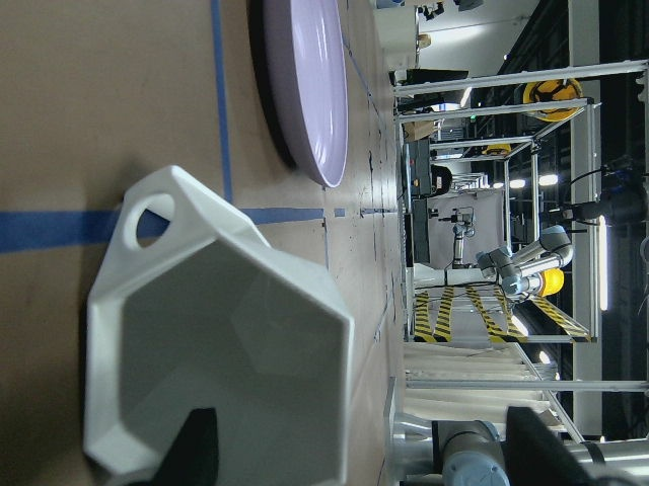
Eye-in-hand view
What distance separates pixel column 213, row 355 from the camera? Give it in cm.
I'd say 13.6 cm.
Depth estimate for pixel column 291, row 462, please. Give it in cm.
It's 12.7 cm away.
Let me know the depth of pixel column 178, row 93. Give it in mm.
Pixel column 178, row 93 sits about 195 mm away.
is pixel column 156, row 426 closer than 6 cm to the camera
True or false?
false
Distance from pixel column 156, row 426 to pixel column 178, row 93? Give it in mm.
Just about 130 mm.
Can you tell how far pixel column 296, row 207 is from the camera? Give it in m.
I'd estimate 0.369 m.
